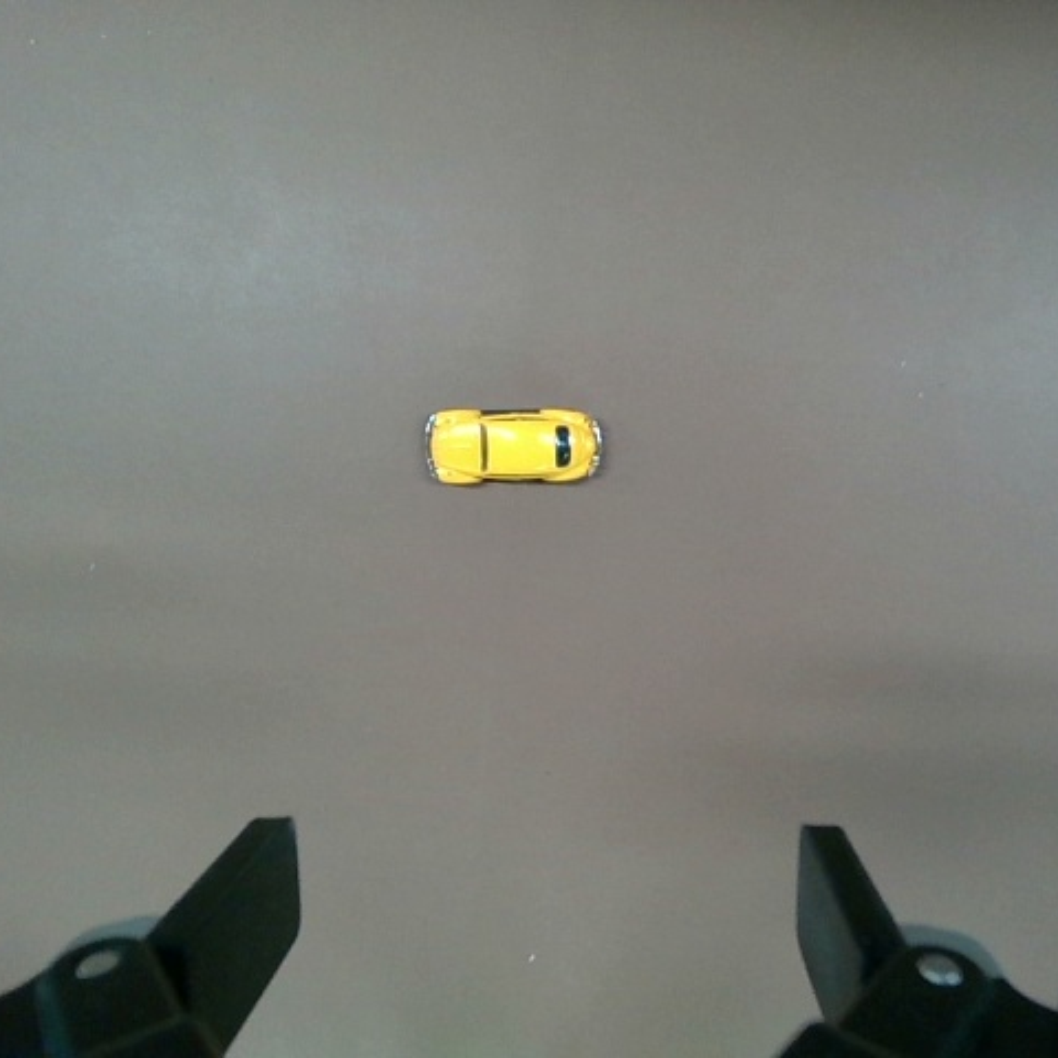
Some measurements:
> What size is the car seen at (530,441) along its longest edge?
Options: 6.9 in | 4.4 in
4.4 in
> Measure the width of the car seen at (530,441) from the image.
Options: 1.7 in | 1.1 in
1.7 in
